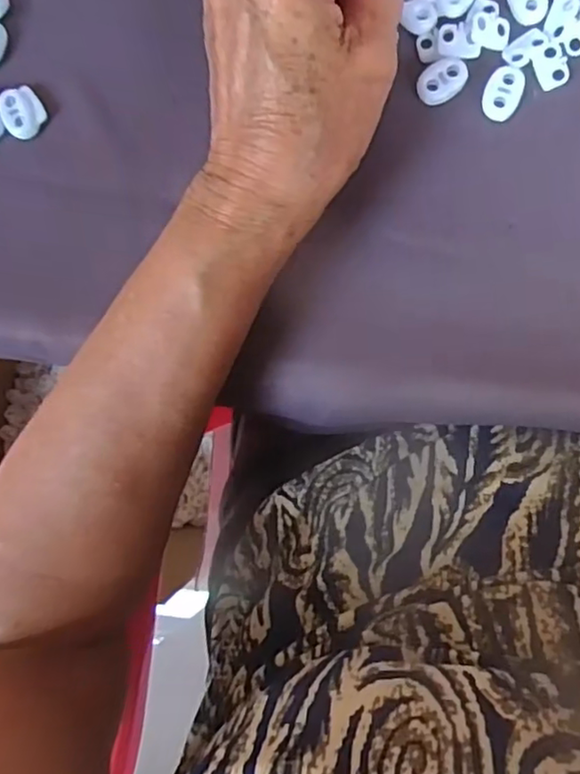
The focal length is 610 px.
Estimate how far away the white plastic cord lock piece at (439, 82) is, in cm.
25.8
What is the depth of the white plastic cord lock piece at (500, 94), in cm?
25.7
